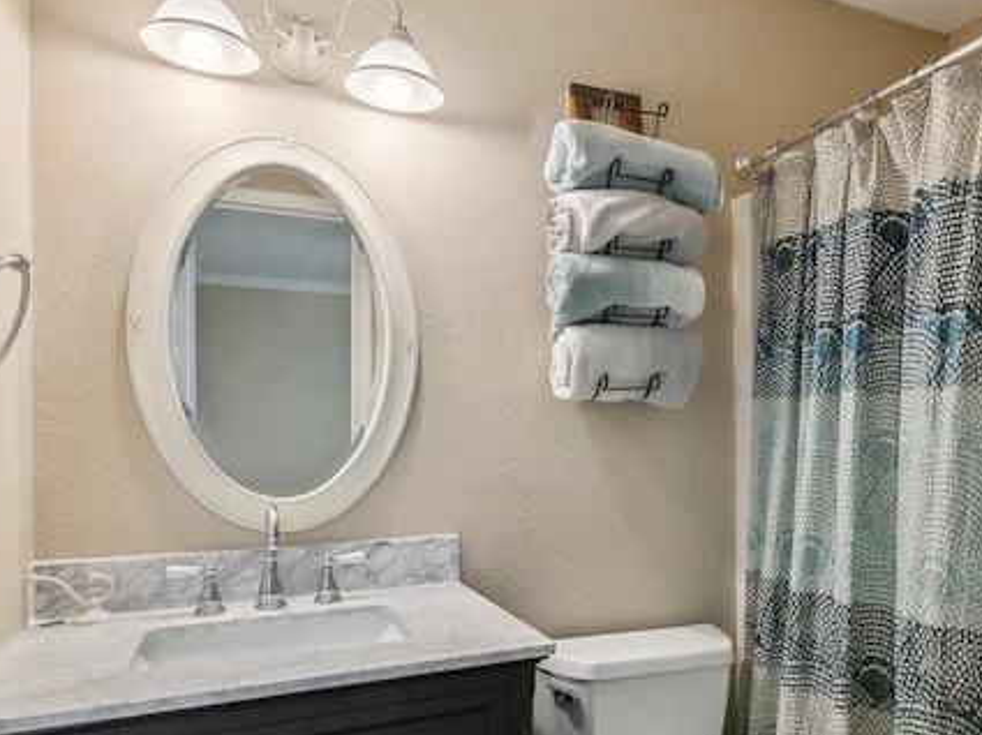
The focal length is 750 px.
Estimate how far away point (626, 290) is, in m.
1.74
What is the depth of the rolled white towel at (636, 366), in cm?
179.0
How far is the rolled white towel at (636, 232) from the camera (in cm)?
172.5
